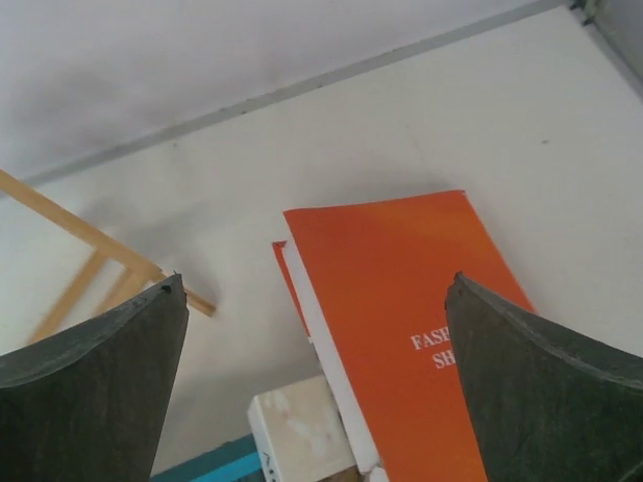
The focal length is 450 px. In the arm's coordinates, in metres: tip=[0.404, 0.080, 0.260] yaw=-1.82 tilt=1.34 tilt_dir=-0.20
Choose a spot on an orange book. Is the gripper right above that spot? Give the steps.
Orange book: pixel (397, 295)
Going straight down, the gripper lands at: (364, 360)
Error right in the picture ≈ 0.023 m
Error up in the picture ≈ 0.049 m
Picture right, in the arm's axes = (cos(yaw), sin(yaw)) = (cos(-1.82), sin(-1.82)) = (-0.247, -0.969)
Picture up, in the arm's axes = (-sin(yaw), cos(yaw)) = (0.969, -0.247)
Move = error right * picture right + error up * picture up = 0.023 * (-0.247, -0.969) + 0.049 * (0.969, -0.247) = (0.042, -0.034) m
Goal = tip + move = (0.404, 0.080) + (0.042, -0.034) = (0.446, 0.046) m
Length of the move = sqrt(0.042^2 + (-0.034)^2) = 0.054 m
Lined up (within 0.02 m)? 0.054 >= 0.02, so no
